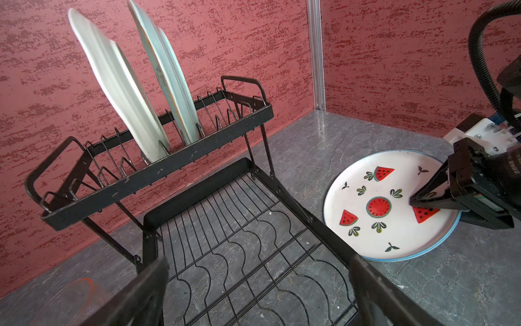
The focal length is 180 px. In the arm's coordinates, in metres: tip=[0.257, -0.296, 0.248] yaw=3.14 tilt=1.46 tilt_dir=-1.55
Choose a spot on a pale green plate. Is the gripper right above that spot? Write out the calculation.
Pale green plate: at (167, 73)
Where the gripper would land: below the image
Offset right in the image ≈ -0.069 m
Offset up in the image ≈ 0.144 m
Image right, in the arm's axes = (cos(yaw), sin(yaw)) = (cos(3.14), sin(3.14)) = (-1.000, 0.002)
Image up, in the arm's axes = (-sin(yaw), cos(yaw)) = (-0.002, -1.000)
Move = offset right · image right + offset up · image up = -0.069 · (-1.000, 0.002) + 0.144 · (-0.002, -1.000) = (0.069, -0.144) m
Target = tip + move = (0.257, -0.296) + (0.069, -0.144) = (0.326, -0.440) m
Length of the move = √(0.069² + (-0.144)²) = 0.160 m
Lined up (within 0.02 m)? 0.160 ≥ 0.02, so no
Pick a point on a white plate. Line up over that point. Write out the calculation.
White plate: at (118, 84)
Where the gripper would land: below the image
Offset right in the image ≈ -0.113 m
Offset up in the image ≈ 0.133 m
Image right, in the arm's axes = (cos(yaw), sin(yaw)) = (cos(3.14), sin(3.14)) = (-1.000, 0.002)
Image up, in the arm's axes = (-sin(yaw), cos(yaw)) = (-0.002, -1.000)
Move = offset right · image right + offset up · image up = -0.113 · (-1.000, 0.002) + 0.133 · (-0.002, -1.000) = (0.113, -0.133) m
Target = tip + move = (0.257, -0.296) + (0.113, -0.133) = (0.370, -0.429) m
Length of the move = √(0.113² + (-0.133)²) = 0.175 m
Already lined up (within 0.02 m)? 0.175 ≥ 0.02, so no
